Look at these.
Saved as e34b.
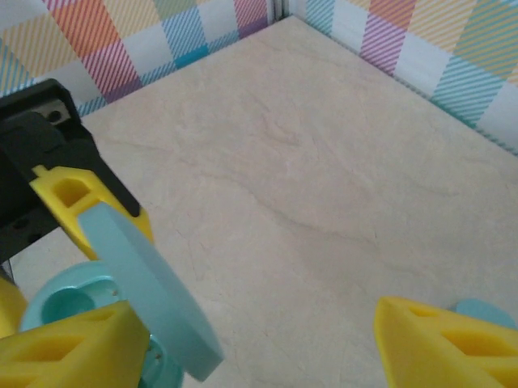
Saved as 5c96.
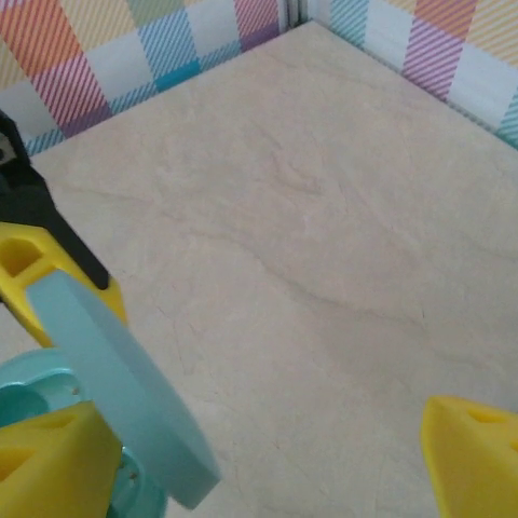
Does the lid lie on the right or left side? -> Left.
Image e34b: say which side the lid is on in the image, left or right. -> Left.
